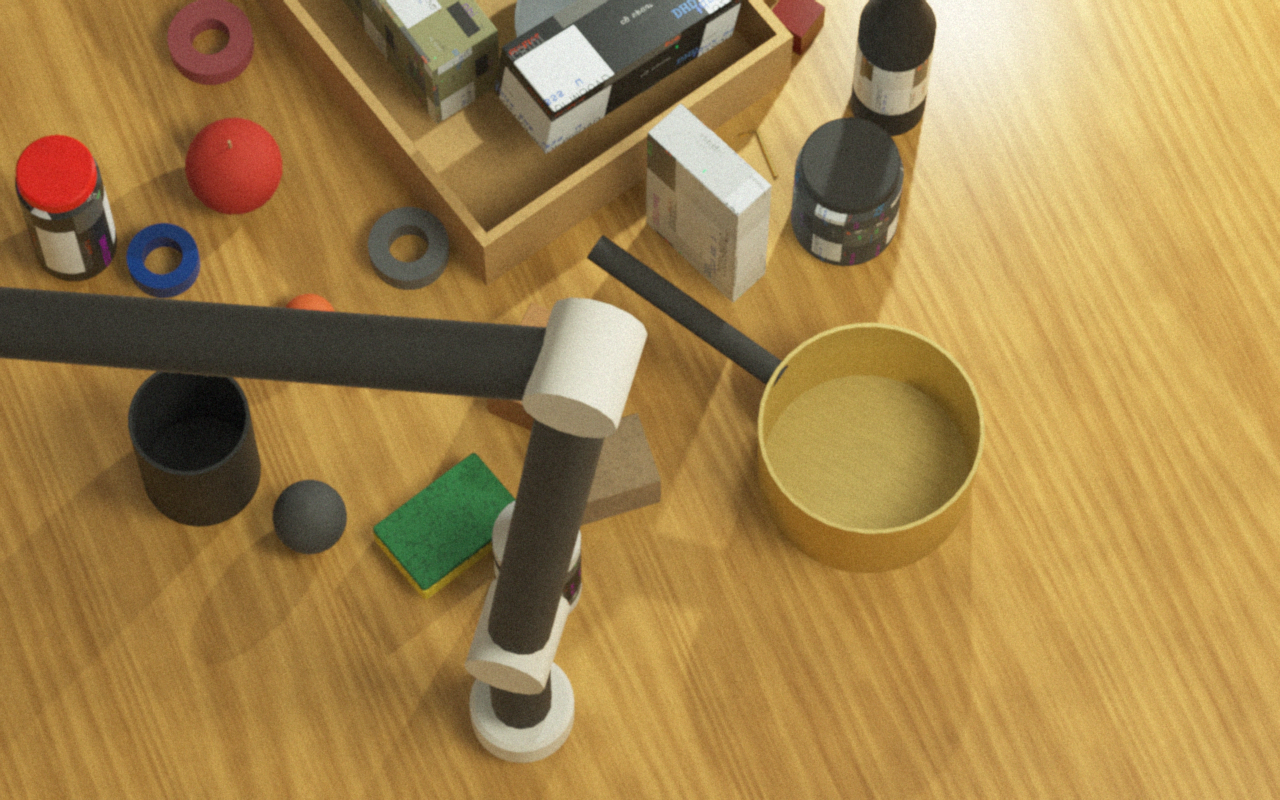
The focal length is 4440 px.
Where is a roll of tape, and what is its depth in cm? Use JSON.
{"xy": [408, 226], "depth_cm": 347.4}
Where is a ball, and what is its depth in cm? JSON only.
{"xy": [309, 516], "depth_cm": 334.2}
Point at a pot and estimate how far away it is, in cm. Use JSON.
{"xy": [846, 430], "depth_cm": 342.5}
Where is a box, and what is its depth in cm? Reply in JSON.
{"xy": [707, 202], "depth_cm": 334.6}
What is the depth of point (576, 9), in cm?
341.5
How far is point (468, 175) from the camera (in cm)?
350.5
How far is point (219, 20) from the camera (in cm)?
353.8
